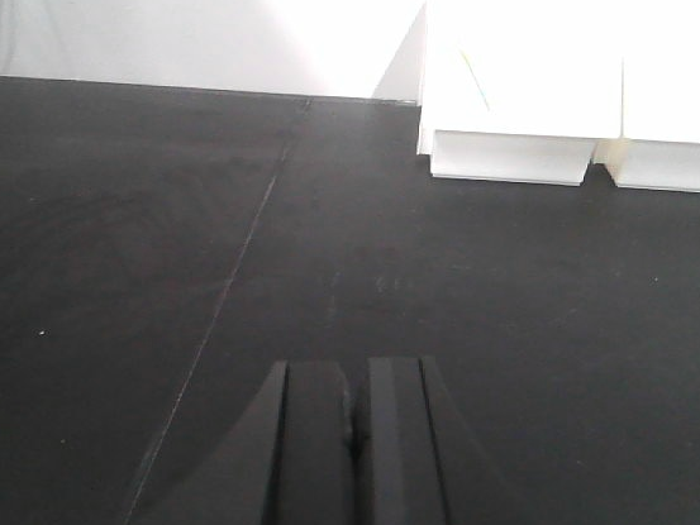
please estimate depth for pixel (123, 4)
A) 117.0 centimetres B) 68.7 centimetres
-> B) 68.7 centimetres
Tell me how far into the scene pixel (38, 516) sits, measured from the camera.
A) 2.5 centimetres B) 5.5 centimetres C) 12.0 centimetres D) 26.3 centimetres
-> D) 26.3 centimetres
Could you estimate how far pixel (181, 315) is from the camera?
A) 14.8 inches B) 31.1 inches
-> A) 14.8 inches
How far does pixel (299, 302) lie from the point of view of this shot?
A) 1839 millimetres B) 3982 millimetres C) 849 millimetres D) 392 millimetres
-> D) 392 millimetres
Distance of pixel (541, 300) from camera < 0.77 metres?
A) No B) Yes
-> B) Yes
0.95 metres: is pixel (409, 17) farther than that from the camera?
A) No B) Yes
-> A) No
